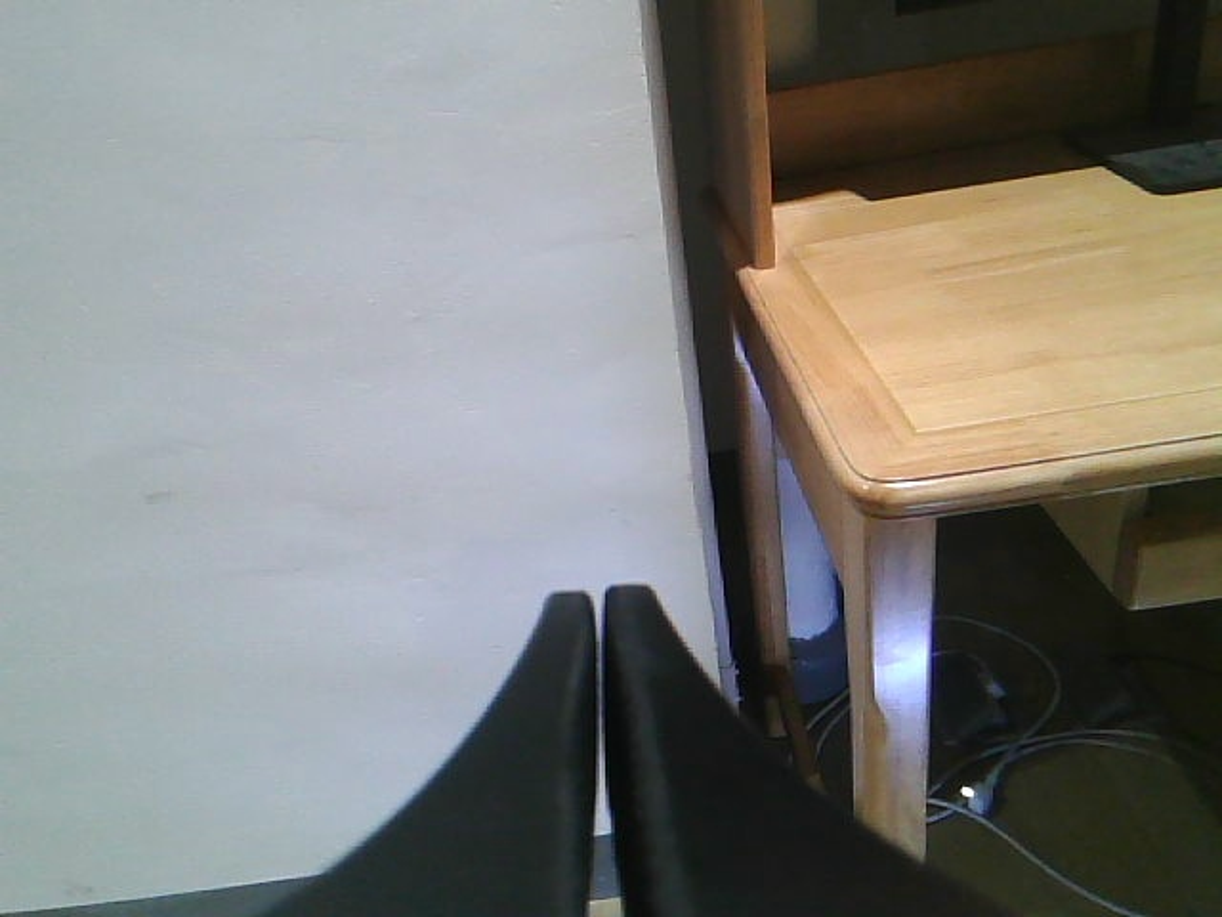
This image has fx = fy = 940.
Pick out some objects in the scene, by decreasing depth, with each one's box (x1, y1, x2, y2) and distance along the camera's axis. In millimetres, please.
black power adapter: [932, 651, 1012, 745]; 1303 mm
gray cable: [926, 730, 1174, 825]; 1239 mm
white panel: [0, 0, 716, 911]; 737 mm

